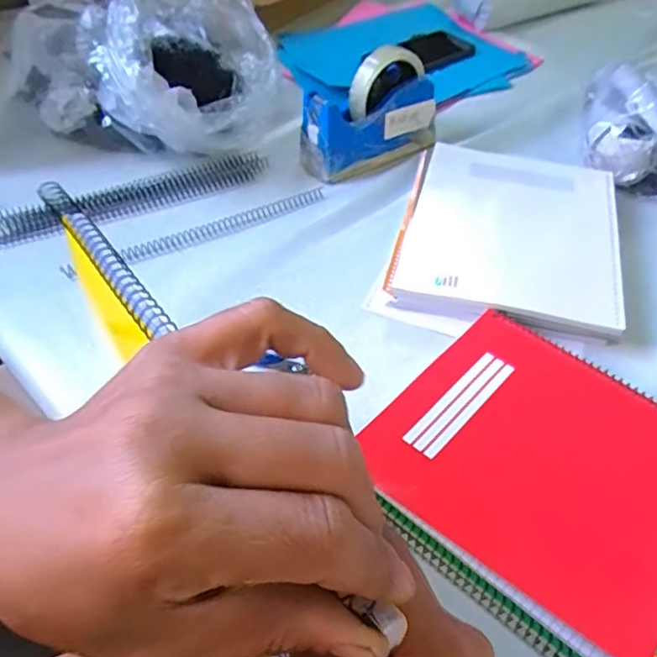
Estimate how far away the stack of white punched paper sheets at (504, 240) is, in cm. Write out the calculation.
Edge pixels: (396, 240), (623, 282)
Physical size ≈ 23.1 cm
Size in the image = √((623 - 396)² + (282 - 240)²) = 231 px
Focal length ≈ 570 px
Depth = focal length × physical size / size in the image = 570 × 23.1 / 231 = 57.0 cm
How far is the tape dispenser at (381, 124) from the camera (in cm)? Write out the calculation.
Edge pixels: (300, 130), (434, 93)
Physical size ≈ 15.5 cm
Size in the image = √((434 - 300)² + (130 - 93)²) = 139 px
Depth = focal length × physical size / size in the image = 570 × 15.5 / 139 = 63.6 cm
